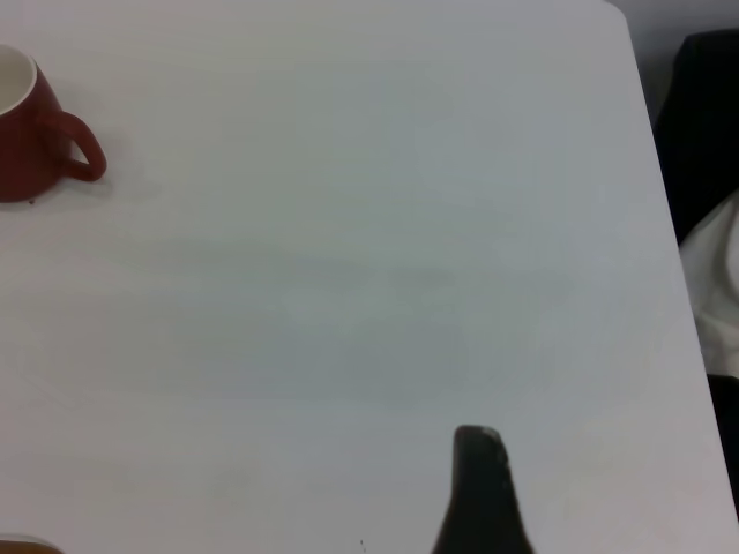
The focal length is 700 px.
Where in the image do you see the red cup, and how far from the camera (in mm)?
(34,143), 493 mm

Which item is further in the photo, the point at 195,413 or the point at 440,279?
the point at 440,279

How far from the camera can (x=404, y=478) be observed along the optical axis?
1.507ft

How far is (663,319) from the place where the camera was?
0.534 m

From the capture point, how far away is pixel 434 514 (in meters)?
0.450

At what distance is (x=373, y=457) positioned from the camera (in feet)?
1.524

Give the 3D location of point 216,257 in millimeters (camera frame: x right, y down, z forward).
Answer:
(-110, -19, 528)

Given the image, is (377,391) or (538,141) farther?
(538,141)

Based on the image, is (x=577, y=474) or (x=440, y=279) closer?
(x=577, y=474)

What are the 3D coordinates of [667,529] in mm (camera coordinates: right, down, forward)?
(196, 159, 457)

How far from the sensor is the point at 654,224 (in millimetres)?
577

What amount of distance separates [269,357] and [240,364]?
20 millimetres

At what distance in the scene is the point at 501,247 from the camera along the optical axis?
554mm

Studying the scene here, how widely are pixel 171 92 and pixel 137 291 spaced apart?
193 mm

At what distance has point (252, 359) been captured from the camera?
49.1 centimetres

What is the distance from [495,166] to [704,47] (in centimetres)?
39.2

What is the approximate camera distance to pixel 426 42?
2.165ft

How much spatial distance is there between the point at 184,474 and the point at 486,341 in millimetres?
228
